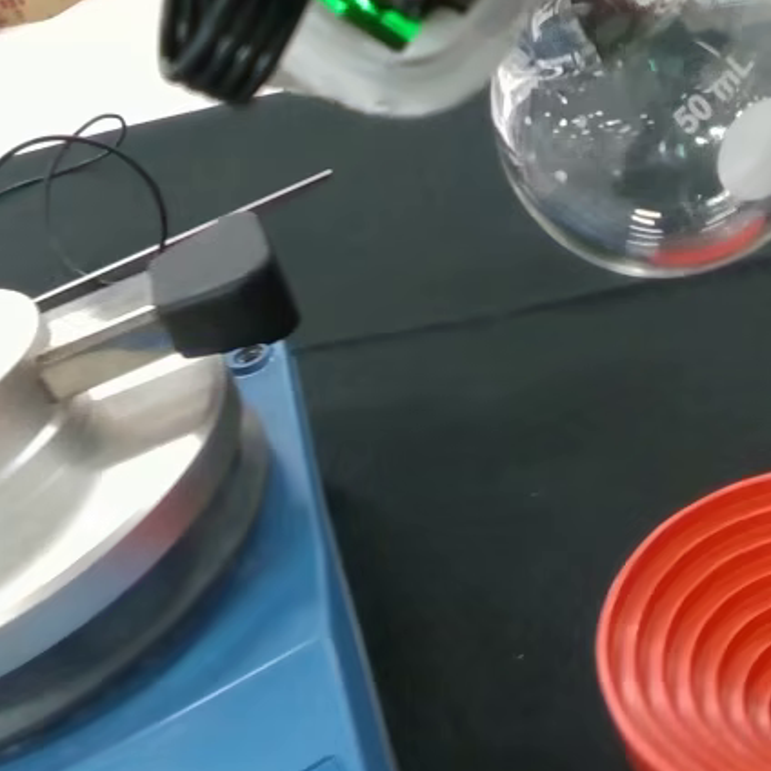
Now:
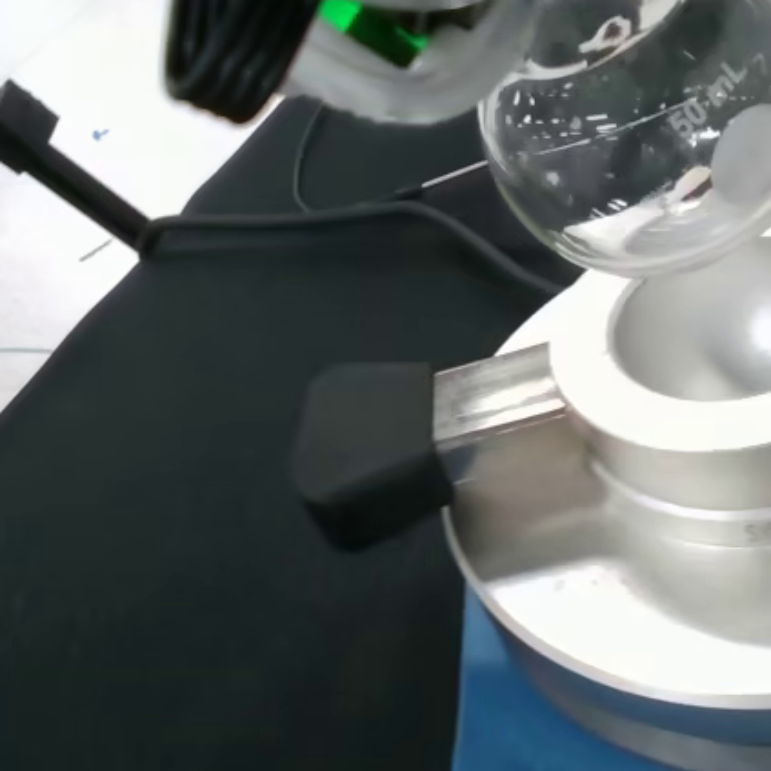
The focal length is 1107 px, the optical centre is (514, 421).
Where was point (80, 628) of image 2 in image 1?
out of view
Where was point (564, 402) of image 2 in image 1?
out of view
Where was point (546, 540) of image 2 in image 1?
out of view
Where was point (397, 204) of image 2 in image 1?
out of view
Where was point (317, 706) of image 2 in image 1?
out of view
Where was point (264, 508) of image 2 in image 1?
out of view
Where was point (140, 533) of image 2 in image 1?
out of view
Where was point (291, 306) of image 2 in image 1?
out of view
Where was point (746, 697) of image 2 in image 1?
out of view
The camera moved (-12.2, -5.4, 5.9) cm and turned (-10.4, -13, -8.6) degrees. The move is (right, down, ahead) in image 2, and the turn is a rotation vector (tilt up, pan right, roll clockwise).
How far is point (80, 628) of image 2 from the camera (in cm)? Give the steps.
In image 1: out of view, so can't triangulate
Depth by eye ~ 38.9 cm
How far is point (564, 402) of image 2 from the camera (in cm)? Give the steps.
In image 1: out of view, so can't triangulate
Depth by eye ~ 21.8 cm
